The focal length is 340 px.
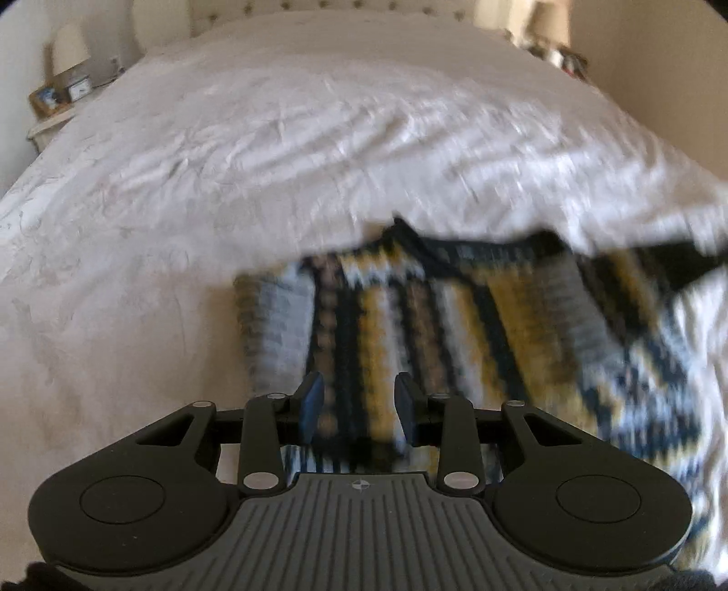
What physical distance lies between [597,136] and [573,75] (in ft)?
3.668

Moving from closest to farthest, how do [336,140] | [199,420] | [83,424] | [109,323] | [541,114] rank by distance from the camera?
[199,420] → [83,424] → [109,323] → [336,140] → [541,114]

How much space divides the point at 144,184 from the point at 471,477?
18.41 inches

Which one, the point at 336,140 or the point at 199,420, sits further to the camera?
the point at 336,140

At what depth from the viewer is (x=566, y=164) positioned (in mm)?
445

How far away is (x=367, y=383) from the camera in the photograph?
213mm

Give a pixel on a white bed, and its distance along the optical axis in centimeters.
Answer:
(272,159), 39.4 centimeters

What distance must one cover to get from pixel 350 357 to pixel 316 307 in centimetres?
4.8

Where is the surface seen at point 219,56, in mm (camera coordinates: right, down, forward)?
(-441, -783, 778)

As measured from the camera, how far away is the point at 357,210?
1.095 ft

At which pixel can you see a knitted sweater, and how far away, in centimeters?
[455, 318], 24.9 centimeters

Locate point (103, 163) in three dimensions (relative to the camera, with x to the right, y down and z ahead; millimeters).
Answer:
(-420, -231, 397)

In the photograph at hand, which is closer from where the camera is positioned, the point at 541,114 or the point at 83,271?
the point at 83,271

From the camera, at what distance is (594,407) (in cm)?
19.9

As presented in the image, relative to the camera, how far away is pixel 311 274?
0.267 meters

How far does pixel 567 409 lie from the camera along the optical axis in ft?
0.652

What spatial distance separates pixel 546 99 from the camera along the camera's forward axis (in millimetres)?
668

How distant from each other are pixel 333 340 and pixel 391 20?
1361 millimetres

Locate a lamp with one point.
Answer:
(70, 51)

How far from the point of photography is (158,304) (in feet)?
0.824
